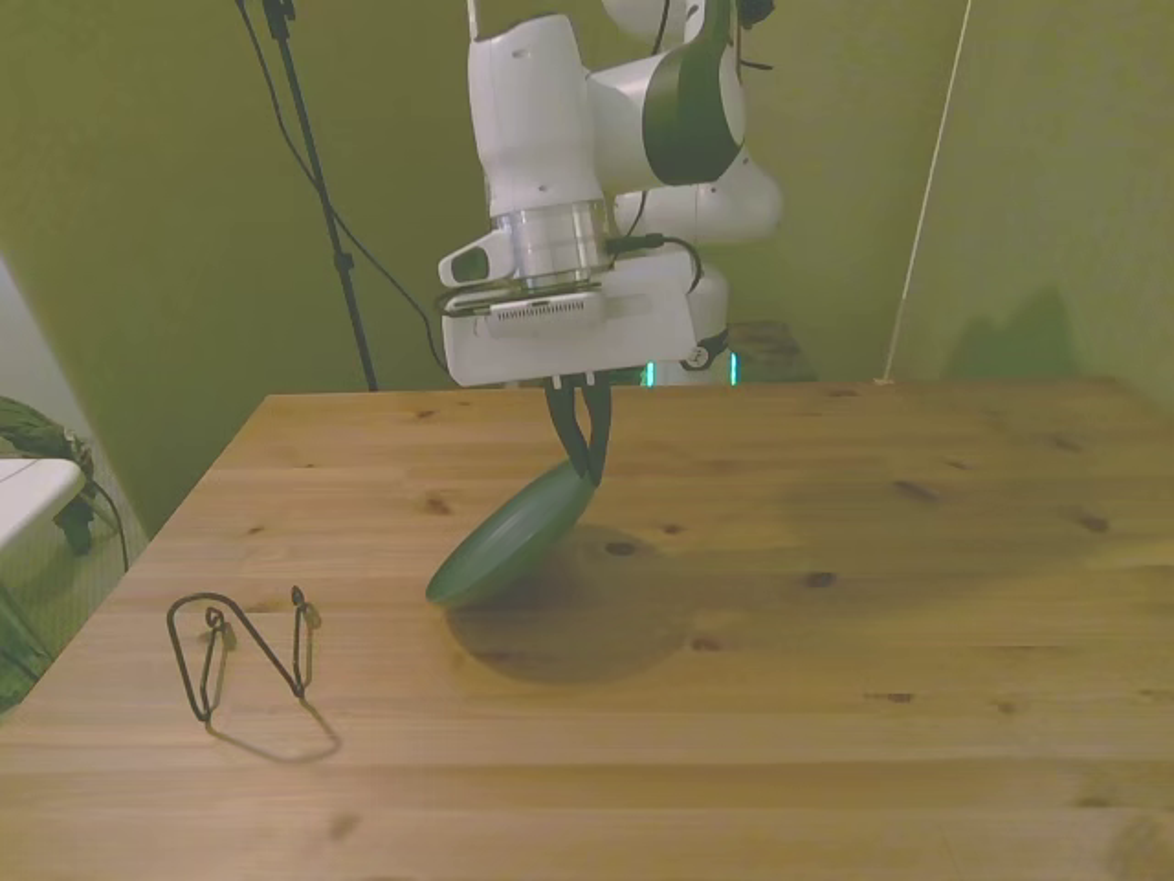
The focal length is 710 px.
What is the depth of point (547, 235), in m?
0.50
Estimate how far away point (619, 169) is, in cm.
55.2
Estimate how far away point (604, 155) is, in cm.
54.6
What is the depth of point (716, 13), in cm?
55.0
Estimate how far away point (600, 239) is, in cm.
52.0
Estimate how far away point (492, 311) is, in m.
0.55
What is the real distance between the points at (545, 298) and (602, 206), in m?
0.08
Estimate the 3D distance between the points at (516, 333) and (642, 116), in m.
0.18
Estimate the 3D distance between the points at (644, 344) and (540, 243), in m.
0.11
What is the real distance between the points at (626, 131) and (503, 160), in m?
0.10
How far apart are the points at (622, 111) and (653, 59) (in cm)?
4.3
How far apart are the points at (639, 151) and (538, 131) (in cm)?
8.9
